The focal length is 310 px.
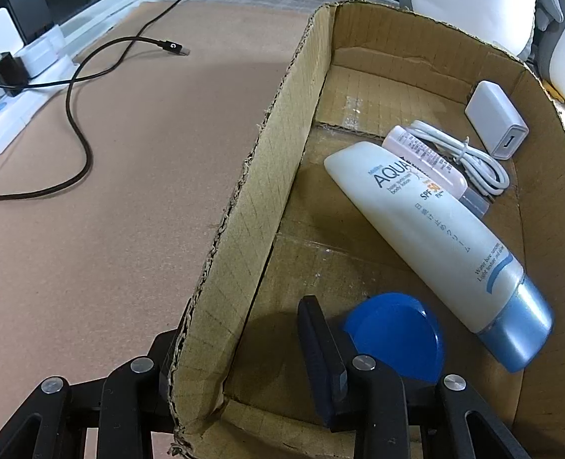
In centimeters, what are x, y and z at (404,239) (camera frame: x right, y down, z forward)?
(5.4, 0.4, 12.8)

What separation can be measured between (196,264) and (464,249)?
0.411 ft

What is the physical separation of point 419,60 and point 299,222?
17.1cm

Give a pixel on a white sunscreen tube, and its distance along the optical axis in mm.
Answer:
(434,230), 123 mm

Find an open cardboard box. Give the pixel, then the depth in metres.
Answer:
(269, 134), 0.105 metres

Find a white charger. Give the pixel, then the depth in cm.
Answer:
(497,127), 16.5 cm

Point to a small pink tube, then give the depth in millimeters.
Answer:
(424, 154), 156 millimeters

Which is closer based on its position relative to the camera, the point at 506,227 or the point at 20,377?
the point at 20,377

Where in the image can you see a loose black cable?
(69, 107)

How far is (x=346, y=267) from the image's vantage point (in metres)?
0.141

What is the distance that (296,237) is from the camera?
14.8cm

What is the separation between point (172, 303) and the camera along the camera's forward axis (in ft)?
0.449

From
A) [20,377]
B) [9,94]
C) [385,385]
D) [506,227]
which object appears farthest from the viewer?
[9,94]

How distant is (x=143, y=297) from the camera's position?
13.7 cm

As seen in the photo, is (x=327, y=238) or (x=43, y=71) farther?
(x=43, y=71)

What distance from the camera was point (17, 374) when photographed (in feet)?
0.354

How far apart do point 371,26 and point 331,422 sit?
0.792ft

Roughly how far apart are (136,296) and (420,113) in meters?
0.216

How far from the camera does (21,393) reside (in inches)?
4.05

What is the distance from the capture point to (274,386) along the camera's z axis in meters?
0.115

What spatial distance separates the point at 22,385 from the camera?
0.105 meters

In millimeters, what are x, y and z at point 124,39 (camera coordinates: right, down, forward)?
(-142, -179, 218)

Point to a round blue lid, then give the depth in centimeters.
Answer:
(394, 335), 11.1 centimeters
